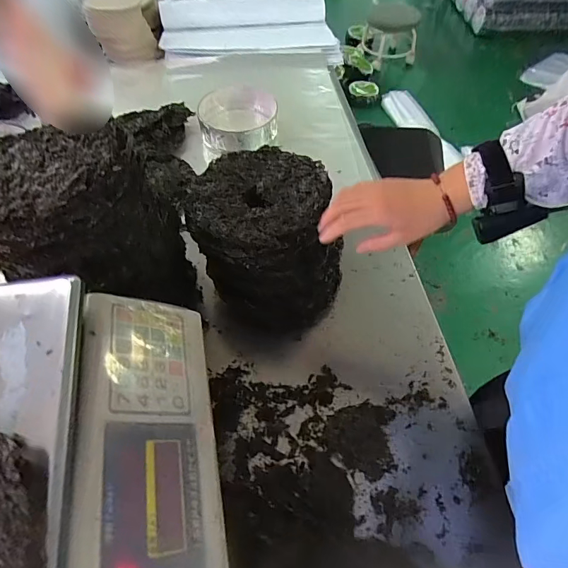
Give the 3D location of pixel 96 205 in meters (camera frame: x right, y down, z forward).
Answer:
(-0.199, -0.083, 0.427)

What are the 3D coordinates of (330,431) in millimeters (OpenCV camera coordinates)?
(64, 203, 557)

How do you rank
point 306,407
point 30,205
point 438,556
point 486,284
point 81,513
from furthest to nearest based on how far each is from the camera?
point 486,284, point 306,407, point 438,556, point 30,205, point 81,513

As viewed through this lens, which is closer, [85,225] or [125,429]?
[125,429]

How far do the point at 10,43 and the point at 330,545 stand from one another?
1.112 meters

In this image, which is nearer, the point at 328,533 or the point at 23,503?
the point at 23,503

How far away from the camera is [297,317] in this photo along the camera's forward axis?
644 mm

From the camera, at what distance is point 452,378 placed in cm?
62.2

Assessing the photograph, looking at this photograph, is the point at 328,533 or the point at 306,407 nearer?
the point at 328,533

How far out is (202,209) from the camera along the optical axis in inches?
21.51

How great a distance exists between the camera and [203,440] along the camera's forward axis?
0.373 m

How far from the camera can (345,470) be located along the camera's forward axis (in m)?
0.542

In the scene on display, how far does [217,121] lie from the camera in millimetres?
1019

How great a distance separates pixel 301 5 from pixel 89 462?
1565 millimetres

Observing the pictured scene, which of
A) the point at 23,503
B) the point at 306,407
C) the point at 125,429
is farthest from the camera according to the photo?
the point at 306,407

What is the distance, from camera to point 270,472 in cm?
53.9

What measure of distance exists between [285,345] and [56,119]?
86.8cm

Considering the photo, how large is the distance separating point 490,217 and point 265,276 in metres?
0.288

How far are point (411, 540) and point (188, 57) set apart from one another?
50.67 inches

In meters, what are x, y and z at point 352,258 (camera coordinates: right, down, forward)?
(0.128, -0.048, 0.747)

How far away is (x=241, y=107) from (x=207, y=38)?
41.1cm

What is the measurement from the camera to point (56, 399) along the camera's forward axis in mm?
296

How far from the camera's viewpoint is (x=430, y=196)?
1.423 feet
